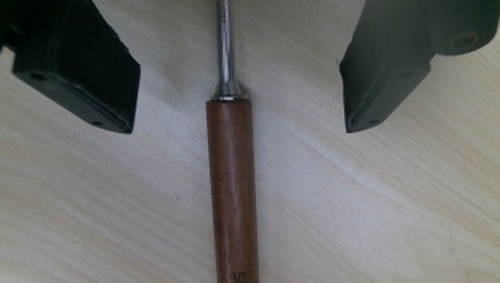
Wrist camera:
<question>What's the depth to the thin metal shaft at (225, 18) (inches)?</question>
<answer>4.7 inches</answer>
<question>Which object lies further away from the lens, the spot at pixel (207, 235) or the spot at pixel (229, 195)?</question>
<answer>The spot at pixel (207, 235)</answer>
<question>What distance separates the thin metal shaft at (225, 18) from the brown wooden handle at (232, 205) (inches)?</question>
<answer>2.8 inches</answer>
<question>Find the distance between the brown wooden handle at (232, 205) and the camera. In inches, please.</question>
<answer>4.9 inches</answer>
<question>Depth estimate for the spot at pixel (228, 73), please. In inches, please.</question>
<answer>4.8 inches</answer>
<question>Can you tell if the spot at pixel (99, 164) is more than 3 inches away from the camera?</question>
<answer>Yep</answer>
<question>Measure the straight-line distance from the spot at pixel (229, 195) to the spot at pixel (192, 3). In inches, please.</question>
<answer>2.9 inches</answer>
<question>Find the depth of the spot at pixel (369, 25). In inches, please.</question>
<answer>2.9 inches</answer>
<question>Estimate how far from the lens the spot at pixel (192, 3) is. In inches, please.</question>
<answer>4.9 inches</answer>
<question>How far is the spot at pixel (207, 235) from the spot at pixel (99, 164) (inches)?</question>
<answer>2.1 inches</answer>
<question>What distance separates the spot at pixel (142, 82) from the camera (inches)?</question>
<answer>5.1 inches</answer>
